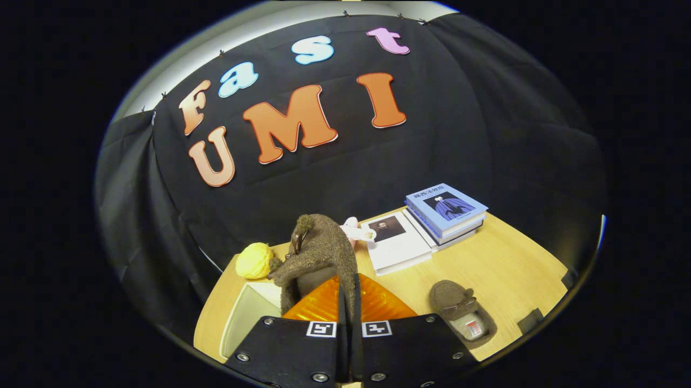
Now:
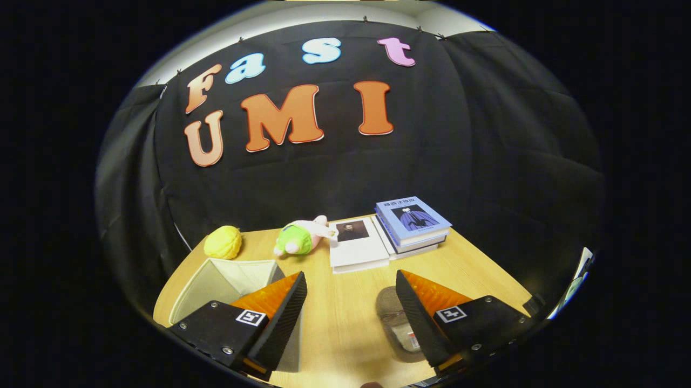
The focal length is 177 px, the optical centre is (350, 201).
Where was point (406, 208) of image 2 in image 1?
[438, 197]
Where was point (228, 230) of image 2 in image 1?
[257, 248]
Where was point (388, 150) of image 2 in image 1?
[405, 140]
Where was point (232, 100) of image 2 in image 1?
[232, 114]
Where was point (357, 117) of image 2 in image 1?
[367, 111]
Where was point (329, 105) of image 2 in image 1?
[335, 103]
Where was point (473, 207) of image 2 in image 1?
[496, 187]
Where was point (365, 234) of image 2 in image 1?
[400, 229]
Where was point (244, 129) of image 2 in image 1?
[253, 141]
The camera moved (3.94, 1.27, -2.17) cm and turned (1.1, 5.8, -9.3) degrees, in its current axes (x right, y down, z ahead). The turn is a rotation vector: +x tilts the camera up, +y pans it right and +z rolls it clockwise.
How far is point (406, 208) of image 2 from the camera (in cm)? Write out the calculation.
Match in image 1: (438, 197)
Lens distortion: too large to triangulate
Depth ≈ 55.7 cm
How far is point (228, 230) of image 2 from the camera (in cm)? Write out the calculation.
Match in image 1: (257, 248)
Lens distortion: too large to triangulate
Depth ≈ 54.3 cm
